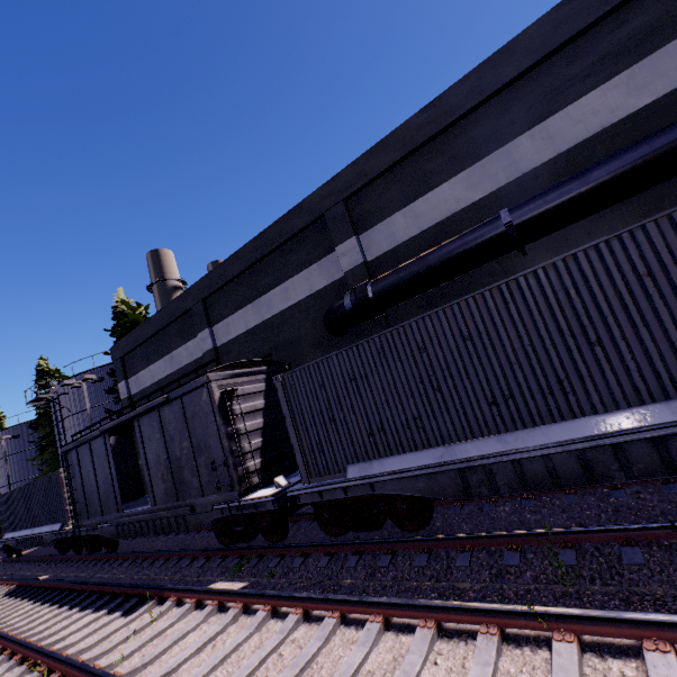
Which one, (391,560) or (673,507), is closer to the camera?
(673,507)

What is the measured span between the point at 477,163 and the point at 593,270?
6.81 meters

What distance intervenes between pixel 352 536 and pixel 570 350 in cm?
627

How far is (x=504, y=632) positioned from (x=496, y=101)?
479 inches

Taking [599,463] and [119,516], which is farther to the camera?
[119,516]

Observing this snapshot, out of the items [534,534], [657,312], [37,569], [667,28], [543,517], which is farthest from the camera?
[37,569]

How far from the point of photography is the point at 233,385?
10311mm

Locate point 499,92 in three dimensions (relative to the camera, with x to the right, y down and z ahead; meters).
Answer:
(4.57, -6.96, 10.23)

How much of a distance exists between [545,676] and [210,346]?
54.3 ft

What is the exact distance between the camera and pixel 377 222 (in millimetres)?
12534

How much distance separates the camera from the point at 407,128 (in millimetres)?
11558

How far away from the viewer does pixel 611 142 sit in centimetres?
888

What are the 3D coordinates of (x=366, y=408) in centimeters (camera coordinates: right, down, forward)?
(57, 146, 748)

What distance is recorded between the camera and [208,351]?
17.6 m

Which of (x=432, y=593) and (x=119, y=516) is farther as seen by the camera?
(x=119, y=516)

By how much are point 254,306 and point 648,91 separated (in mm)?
14042

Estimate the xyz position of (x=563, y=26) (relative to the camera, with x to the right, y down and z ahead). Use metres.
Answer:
(5.71, -7.90, 9.16)

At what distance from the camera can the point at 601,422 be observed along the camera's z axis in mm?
5158

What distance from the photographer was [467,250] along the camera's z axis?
941 cm

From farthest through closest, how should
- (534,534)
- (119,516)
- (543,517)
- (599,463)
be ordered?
(119,516)
(543,517)
(534,534)
(599,463)

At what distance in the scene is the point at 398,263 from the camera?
39.8 ft

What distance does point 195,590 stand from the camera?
753cm

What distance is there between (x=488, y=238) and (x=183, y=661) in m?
10.3
